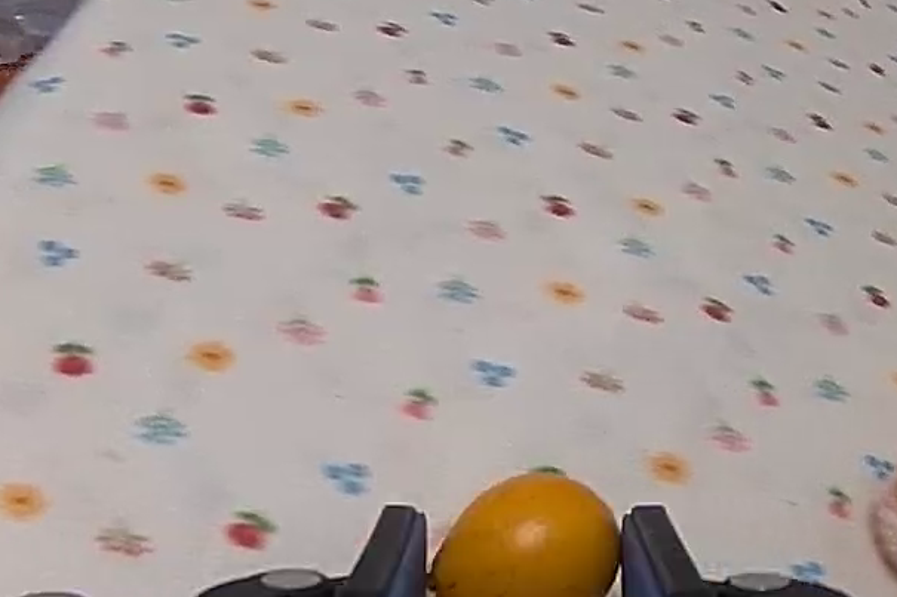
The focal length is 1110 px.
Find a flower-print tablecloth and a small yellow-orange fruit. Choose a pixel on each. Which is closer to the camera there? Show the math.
Flower-print tablecloth: at (396, 202), depth ≈ 25.1 cm
Small yellow-orange fruit: at (525, 568), depth ≈ 15.3 cm
Compare the depths: 15.3 < 25.1
Closer to the camera: small yellow-orange fruit
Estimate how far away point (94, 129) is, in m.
0.235
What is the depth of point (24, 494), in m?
0.163
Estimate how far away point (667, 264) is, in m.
0.267
